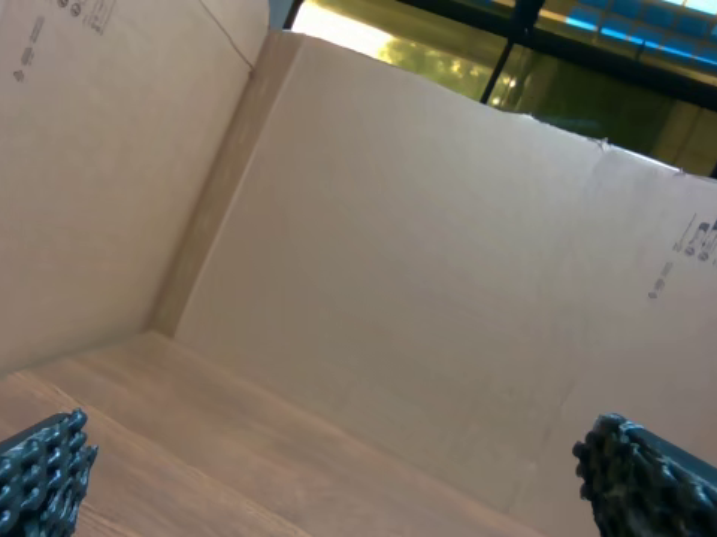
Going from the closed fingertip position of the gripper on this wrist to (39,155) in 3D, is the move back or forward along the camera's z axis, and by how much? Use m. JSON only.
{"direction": "forward", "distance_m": 0.527}

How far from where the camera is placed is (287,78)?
1.067m

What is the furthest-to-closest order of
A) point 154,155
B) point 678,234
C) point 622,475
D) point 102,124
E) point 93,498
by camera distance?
point 678,234 > point 154,155 > point 102,124 > point 93,498 > point 622,475

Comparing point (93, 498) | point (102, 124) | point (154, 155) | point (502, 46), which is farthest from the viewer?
point (502, 46)

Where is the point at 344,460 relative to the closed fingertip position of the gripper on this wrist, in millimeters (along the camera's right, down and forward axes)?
(-20, 333, 832)

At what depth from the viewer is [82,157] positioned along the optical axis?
0.701 metres

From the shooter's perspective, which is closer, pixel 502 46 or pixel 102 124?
pixel 102 124

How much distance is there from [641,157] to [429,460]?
0.738 metres

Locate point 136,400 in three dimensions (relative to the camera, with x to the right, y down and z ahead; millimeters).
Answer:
(-380, 227, 801)

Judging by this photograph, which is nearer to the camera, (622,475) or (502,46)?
(622,475)

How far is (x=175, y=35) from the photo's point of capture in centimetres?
80.2

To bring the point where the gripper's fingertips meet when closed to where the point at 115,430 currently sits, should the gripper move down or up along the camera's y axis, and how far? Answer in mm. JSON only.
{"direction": "down", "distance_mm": 210}

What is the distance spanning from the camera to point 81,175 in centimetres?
71.3

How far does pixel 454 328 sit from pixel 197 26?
2.514 ft

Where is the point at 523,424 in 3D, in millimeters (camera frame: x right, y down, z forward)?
(333, 318, 1013)

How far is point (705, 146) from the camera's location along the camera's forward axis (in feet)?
8.588

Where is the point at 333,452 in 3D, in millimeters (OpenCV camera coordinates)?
(-50, 358, 941)

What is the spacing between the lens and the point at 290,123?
106.7 centimetres

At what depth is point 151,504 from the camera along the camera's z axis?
597 millimetres

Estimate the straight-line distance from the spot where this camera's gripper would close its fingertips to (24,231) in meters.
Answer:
0.724

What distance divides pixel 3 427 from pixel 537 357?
36.29 inches

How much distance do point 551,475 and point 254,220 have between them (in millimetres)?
820

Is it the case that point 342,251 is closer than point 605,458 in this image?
No

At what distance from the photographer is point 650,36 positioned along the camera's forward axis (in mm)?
2631

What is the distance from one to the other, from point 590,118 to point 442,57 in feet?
2.859

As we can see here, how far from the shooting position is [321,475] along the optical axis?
846 millimetres

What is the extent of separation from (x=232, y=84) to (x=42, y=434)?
3.613 ft
